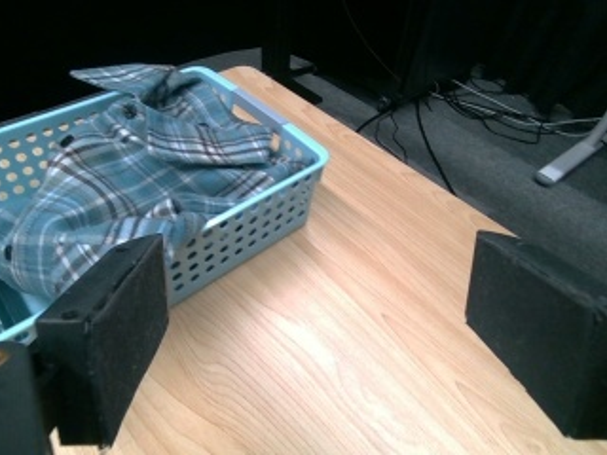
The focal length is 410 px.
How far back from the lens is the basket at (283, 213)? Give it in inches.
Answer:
Maybe 14.6in.
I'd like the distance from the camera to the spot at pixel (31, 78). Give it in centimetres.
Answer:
The spot at pixel (31, 78) sits about 132.5cm away.
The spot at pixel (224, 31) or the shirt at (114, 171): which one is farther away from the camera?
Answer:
The spot at pixel (224, 31) is further.
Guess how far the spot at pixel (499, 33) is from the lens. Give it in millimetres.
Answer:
Estimated at 1941mm.
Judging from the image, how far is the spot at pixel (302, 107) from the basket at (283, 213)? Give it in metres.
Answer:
The distance is about 0.254m.
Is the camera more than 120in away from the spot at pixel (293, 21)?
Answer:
nope
